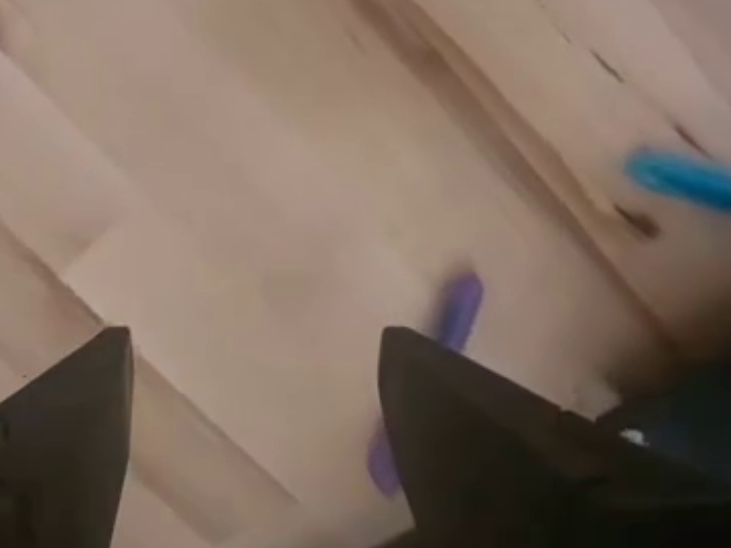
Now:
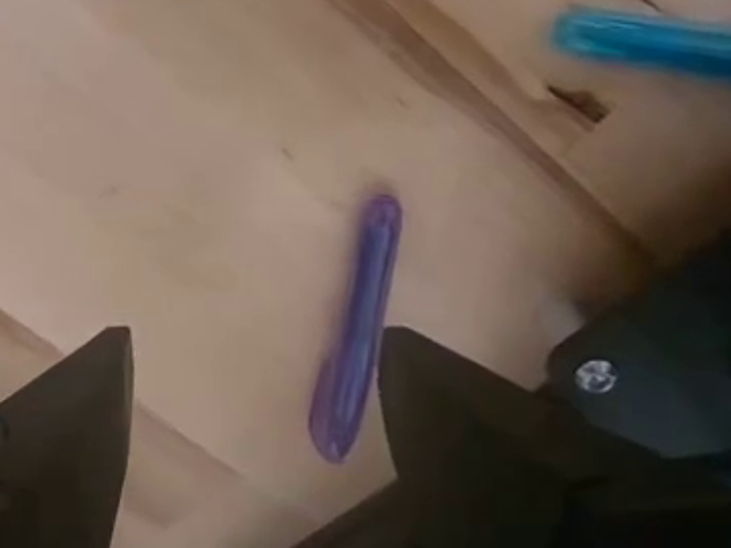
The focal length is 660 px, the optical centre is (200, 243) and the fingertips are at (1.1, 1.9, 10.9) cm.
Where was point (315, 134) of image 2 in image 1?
[417, 219]
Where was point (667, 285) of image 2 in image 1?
[699, 379]
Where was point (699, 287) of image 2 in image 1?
[724, 384]
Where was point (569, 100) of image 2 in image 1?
[630, 218]
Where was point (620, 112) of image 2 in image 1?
[669, 233]
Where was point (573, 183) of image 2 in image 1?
[625, 285]
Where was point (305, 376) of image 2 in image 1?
[370, 421]
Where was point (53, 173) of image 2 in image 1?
[189, 221]
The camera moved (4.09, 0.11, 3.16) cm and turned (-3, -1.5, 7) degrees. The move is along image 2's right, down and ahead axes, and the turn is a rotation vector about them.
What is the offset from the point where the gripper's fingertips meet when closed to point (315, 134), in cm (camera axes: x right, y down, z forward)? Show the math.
In image 1: (417, 219)
Lens distortion: small
With the camera's turn undone = (417, 219) rotated by (3, 1.5, -7) degrees = (431, 156)
Disparity in x = 431 - 315 = 116 px
Pixels from centre = 431 - 200 = 231 px
Depth = (focal length * move right - pixels from centre * move ahead) / disparity = (660 * 4.09 - 231 * 3.16) / 116 = (2699.4 - 729.96) / 116 = 1969.44 / 116 = 17.0 cm
Right of the camera = (x - centre x) * depth / focal length = (315 - 200) * 17.0 / 660 = 3.0 cm
Down from the camera = (y - centre y) * depth / focal length = (134 - 243) * 17.0 / 660 = -2.8 cm
From the fingertips = (right, down, depth) - fingertips = (3.0, -2.8, 17.0) - (1.1, 1.9, 10.9) = (1.9, -4.7, 6.1) cm
Would closing now pinch that exact spot? no
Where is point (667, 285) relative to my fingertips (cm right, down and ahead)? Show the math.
In image 1: (699, 379)
Lens distortion: small
With the camera's turn undone = (699, 379) rotated by (3, 1.5, -7) degrees = (734, 282)
Disparity in x = 734 - 667 = 67 px
Pixels from centre = 734 - 200 = 534 px
Depth = (focal length * move right - pixels from centre * move ahead) / disparity = (660 * 4.09 - 534 * 3.16) / 67 = (2699.4 - 1687.44) / 67 = 1011.96 / 67 = 15.1 cm
Right of the camera = (x - centre x) * depth / focal length = (667 - 200) * 15.1 / 660 = 10.7 cm
Down from the camera = (y - centre y) * depth / focal length = (285 - 243) * 15.1 / 660 = 1.0 cm
From the fingertips = (right, down, depth) - fingertips = (10.7, 1.0, 15.1) - (1.1, 1.9, 10.9) = (9.6, -0.9, 4.2) cm
Would closing now pinch that exact spot? no
